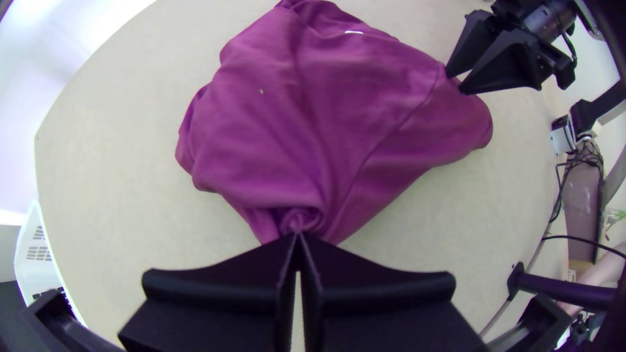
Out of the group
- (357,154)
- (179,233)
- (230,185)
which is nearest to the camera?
(230,185)

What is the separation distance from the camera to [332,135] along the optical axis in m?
0.16

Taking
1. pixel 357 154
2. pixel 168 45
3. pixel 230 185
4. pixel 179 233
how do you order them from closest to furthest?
pixel 230 185 → pixel 357 154 → pixel 179 233 → pixel 168 45

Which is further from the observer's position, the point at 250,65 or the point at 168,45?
the point at 168,45

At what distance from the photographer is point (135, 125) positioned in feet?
0.71

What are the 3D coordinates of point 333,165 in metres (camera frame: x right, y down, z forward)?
(0.024, -0.010, 0.150)

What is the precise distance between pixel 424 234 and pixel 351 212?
0.12m

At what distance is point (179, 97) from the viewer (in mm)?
221

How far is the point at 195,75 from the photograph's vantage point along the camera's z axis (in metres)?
0.23

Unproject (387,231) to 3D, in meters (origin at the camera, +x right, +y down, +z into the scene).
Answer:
(0.089, 0.051, 0.206)

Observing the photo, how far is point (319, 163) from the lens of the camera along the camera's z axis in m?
0.14

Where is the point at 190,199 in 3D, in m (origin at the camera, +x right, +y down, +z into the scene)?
(-0.107, 0.020, 0.208)

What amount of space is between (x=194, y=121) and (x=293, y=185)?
3.47 inches

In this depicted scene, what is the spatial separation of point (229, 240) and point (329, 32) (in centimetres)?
21.9

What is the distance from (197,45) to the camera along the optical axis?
23.1 cm

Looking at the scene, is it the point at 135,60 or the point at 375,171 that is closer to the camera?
the point at 375,171

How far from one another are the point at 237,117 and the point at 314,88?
2.34 inches

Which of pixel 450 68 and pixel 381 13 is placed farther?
pixel 381 13

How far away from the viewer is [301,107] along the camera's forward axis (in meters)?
0.14

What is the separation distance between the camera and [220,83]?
0.470ft

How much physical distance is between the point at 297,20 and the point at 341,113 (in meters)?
0.09

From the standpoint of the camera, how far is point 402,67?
16.9 cm

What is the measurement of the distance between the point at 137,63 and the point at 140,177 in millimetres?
174
